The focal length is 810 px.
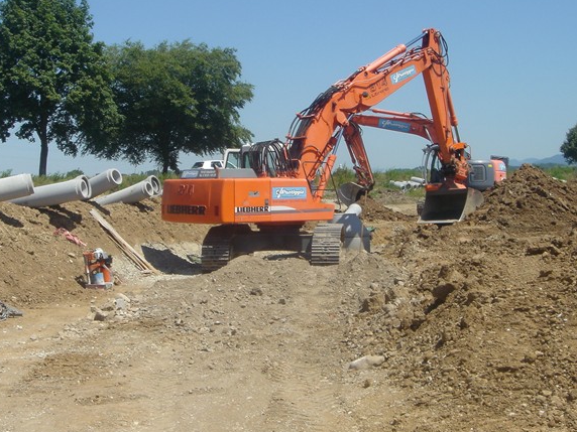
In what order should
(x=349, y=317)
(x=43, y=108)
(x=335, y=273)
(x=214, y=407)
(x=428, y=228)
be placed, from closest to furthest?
(x=214, y=407)
(x=349, y=317)
(x=335, y=273)
(x=428, y=228)
(x=43, y=108)

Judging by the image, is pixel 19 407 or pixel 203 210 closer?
pixel 19 407

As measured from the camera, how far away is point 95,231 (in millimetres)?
15632

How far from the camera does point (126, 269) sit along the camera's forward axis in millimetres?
14949

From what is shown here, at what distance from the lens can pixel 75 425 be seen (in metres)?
6.23

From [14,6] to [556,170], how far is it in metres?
24.4

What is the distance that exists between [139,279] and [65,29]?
17143 millimetres

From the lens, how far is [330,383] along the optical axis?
7202 millimetres

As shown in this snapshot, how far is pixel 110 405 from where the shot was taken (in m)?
6.76

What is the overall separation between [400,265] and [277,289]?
3274mm

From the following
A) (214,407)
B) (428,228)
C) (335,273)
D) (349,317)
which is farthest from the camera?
(428,228)

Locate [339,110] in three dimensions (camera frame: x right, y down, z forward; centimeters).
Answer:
(97, -202, 1533)

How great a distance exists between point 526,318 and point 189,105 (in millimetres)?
32365

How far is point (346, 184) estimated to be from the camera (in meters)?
17.5

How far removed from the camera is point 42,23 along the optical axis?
28.3 metres

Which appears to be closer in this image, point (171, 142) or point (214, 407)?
point (214, 407)

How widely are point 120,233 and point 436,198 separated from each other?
7.64 metres

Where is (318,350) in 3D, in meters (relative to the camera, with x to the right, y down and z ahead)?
(0.31, 1.39, 8.28)

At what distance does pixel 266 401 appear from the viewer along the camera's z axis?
6713mm

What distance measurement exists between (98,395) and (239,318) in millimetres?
2727

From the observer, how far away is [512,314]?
22.3 feet

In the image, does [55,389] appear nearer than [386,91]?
Yes

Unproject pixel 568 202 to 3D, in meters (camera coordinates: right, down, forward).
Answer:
(6.46, -0.30, 18.54)
